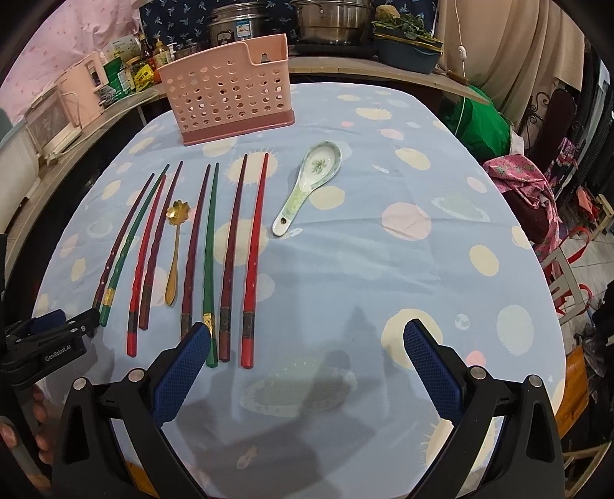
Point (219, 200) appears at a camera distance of 9 in.
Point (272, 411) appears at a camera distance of 5 in.
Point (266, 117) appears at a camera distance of 12 in.
